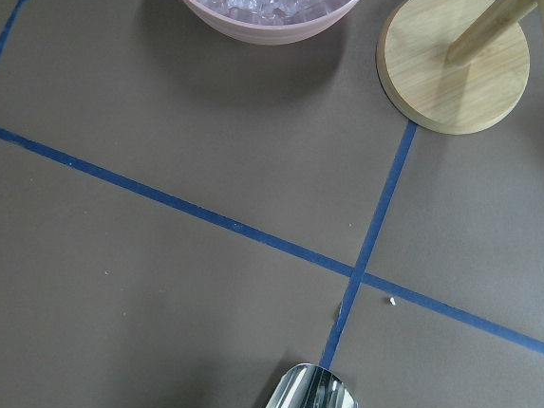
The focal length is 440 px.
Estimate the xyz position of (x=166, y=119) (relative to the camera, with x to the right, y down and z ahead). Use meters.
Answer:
(-0.100, -0.081, 0.416)

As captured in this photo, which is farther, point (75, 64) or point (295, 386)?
point (75, 64)

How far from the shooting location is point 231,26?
0.342 meters

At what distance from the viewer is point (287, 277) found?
405 millimetres

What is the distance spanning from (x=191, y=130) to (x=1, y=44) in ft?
0.664

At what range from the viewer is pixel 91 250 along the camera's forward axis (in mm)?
399

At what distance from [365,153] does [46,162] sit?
30.0 cm

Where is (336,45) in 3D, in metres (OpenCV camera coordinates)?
(0.064, -0.157, 0.433)

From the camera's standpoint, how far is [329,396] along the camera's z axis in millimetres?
384

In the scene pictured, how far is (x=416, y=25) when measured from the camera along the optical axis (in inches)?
16.78

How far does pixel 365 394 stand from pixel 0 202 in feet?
1.232

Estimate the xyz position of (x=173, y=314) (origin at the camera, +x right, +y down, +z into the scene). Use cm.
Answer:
(-8.9, 10.0, 39.6)

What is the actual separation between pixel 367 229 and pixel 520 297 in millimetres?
156

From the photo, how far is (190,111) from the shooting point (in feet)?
1.372

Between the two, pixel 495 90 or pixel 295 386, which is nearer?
pixel 295 386

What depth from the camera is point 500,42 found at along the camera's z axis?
16.84 inches

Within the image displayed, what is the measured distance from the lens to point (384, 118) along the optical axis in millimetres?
427

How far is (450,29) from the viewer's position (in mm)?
427

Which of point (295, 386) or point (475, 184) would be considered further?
point (475, 184)

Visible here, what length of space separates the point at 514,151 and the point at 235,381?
0.342 metres

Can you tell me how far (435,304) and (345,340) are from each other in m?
0.090
